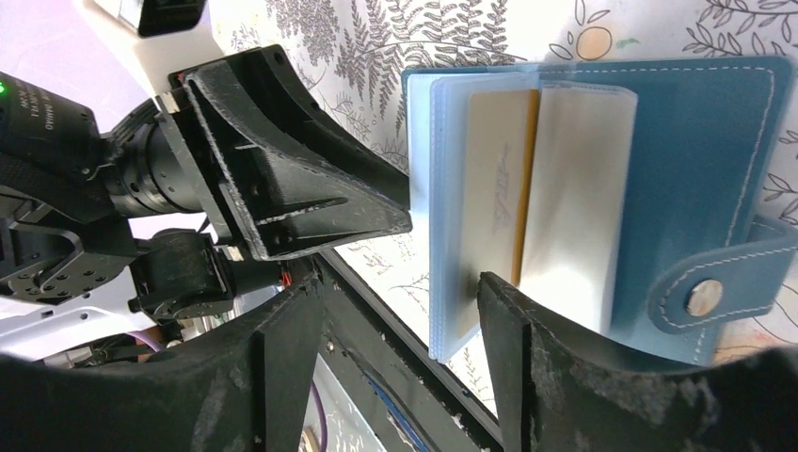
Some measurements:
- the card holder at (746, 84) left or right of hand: Right.
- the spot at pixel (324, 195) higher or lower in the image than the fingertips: Higher.
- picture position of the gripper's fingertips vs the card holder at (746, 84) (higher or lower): Lower.
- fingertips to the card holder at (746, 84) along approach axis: 17 mm.
